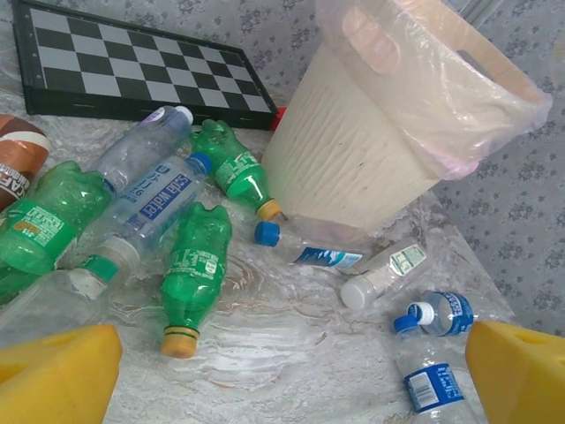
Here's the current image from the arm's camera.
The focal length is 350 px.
If the bin at (x=407, y=97) were picked up and set down at the green bottle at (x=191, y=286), it would have traveled across the image to the left.
With the bin at (x=407, y=97) as the reference, the yellow cap at (x=181, y=339) lies to the left in the picture.
the on-screen vertical direction for getting the bin at (x=407, y=97) to the green bottle is down
In image terms, the vertical direction the bin at (x=407, y=97) must move to reach the yellow cap at (x=181, y=339) is down.
